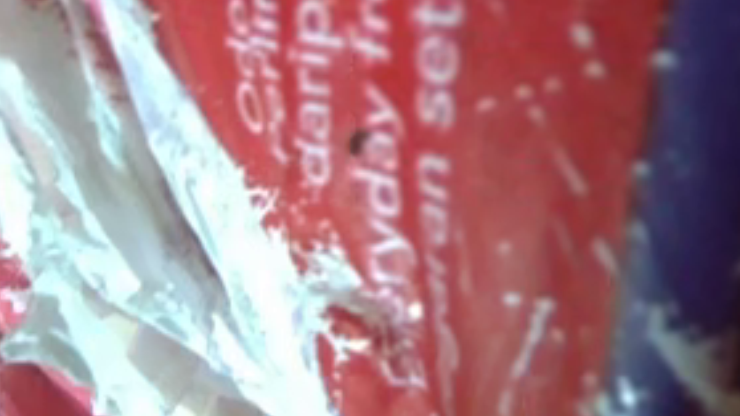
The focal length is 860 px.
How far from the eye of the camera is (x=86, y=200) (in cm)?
10.3

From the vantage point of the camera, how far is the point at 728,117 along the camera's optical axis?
5.0 cm

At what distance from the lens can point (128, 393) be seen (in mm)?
112

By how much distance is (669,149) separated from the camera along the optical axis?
0.171 feet

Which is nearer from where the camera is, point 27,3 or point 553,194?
point 553,194

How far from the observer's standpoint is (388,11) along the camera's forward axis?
0.061m

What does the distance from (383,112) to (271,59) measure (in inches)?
0.46

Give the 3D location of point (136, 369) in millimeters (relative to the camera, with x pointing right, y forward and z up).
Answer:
(-27, 110, -19)

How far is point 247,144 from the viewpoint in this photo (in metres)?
0.076

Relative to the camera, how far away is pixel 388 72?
63 millimetres

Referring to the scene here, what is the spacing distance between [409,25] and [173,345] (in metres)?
0.059

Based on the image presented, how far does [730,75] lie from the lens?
0.050 meters

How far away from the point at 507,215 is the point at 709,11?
0.019 meters

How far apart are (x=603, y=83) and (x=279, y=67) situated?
0.090 feet

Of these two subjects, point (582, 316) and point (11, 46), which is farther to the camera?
point (11, 46)

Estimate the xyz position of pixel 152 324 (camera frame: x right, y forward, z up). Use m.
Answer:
(-0.025, 0.106, -0.013)

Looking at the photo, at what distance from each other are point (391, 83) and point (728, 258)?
27mm

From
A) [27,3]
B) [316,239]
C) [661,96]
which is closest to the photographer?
[661,96]

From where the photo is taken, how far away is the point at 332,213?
7.0cm

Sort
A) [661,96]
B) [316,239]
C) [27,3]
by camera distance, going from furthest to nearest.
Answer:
[27,3] → [316,239] → [661,96]

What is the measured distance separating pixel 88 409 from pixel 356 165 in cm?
6.9

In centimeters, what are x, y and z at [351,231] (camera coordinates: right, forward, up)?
(-0.1, 6.9, -0.2)
